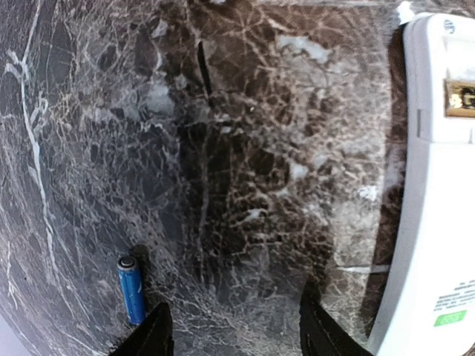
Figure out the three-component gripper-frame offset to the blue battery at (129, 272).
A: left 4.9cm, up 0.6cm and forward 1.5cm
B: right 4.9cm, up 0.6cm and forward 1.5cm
A
